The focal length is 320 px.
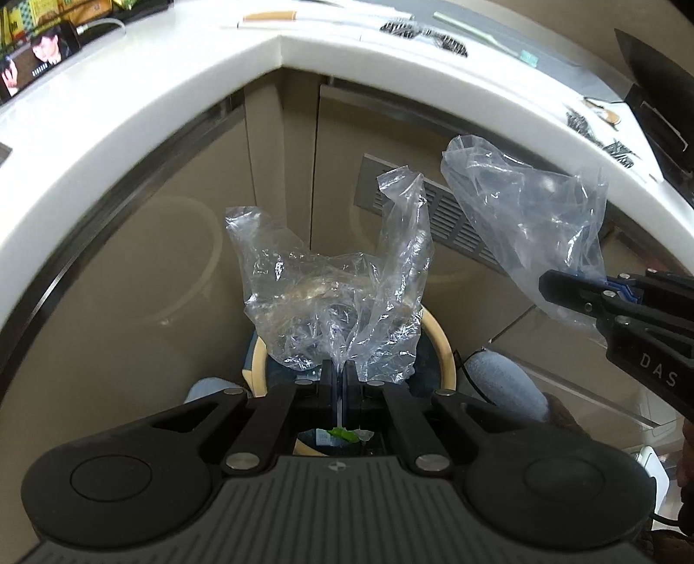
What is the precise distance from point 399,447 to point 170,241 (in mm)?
276

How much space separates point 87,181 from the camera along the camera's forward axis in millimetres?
146

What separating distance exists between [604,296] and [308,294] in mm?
169

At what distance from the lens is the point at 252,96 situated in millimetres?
277

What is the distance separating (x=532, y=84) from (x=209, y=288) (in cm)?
41.7

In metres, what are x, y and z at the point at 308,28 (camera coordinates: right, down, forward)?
(-0.030, -0.249, 0.232)

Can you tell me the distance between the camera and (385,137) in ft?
1.053

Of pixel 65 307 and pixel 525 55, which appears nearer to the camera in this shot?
pixel 65 307

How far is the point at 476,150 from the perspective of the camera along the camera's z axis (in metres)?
0.158

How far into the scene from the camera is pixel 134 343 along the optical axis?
26.9 centimetres

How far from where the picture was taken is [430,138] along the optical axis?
297 mm

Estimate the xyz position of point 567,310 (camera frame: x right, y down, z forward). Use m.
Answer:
(0.137, 0.012, 0.160)

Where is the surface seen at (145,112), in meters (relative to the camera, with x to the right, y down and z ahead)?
(-0.130, -0.119, 0.163)

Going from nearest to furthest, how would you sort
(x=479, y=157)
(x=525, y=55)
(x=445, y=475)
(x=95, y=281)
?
(x=445, y=475), (x=479, y=157), (x=95, y=281), (x=525, y=55)

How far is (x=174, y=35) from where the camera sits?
9.98 inches

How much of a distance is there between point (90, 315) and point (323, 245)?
38.3cm

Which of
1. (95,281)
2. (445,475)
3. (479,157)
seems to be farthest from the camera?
(95,281)

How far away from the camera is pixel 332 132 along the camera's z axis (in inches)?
13.55

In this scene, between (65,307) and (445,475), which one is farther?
(65,307)

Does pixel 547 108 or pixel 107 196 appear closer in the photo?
pixel 107 196

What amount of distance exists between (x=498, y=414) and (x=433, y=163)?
30.3 centimetres

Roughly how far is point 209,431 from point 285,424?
2.1 centimetres

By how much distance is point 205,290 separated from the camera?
14.64 inches
